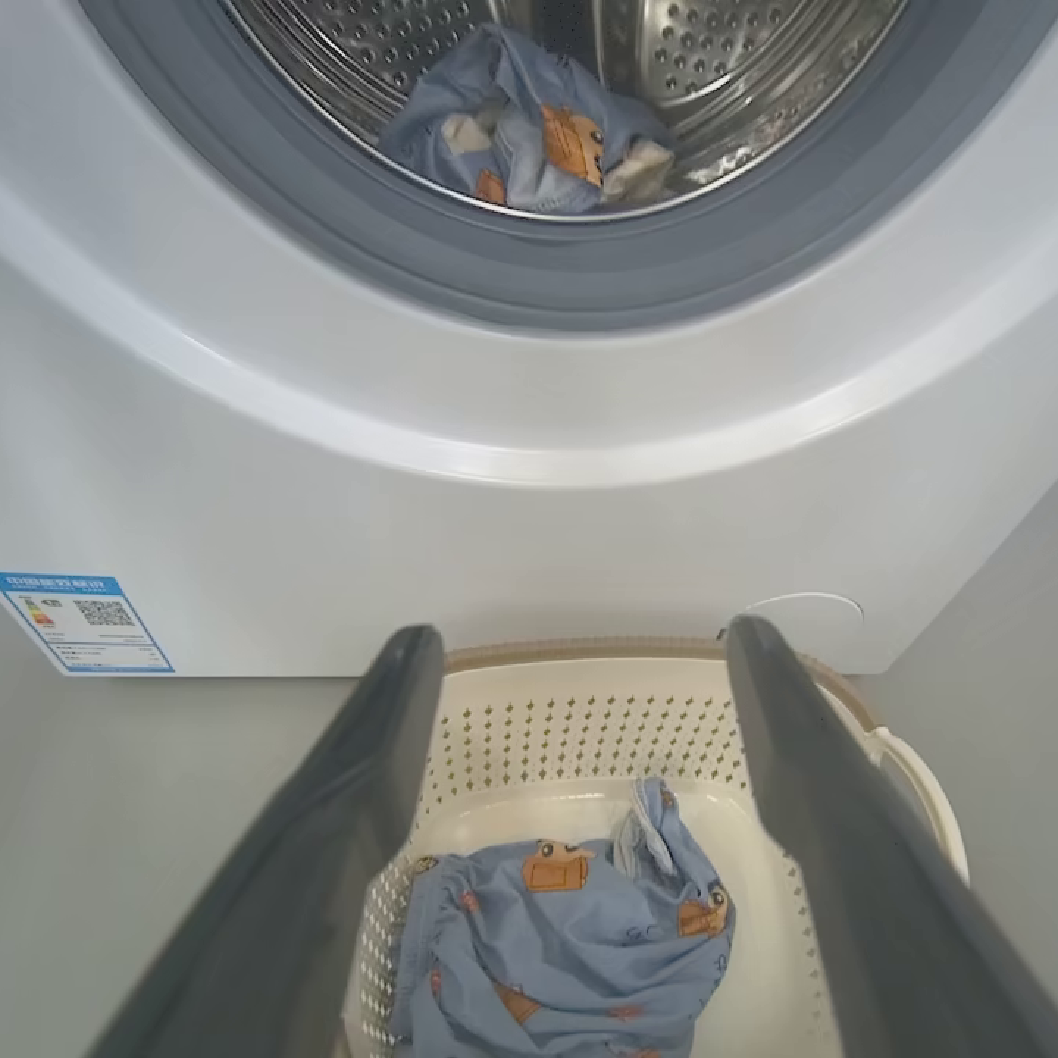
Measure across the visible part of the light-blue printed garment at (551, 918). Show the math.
Physical size ≈ 17.2 cm
Opposite edges: (407, 918), (733, 918)
Size in pixels = 733 - 407 = 326 px
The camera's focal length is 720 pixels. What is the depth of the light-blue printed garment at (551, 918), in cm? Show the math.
Depth = focal length × physical size / size in pixels = 720 × 17.2 / 326 = 38.0 cm
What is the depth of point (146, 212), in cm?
25.5
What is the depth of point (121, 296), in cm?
27.3
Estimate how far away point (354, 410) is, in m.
0.33
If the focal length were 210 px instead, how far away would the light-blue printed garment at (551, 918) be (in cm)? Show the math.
Depth = focal length × physical size / size in pixels = 210 × 17.2 / 326 = 11.1 cm
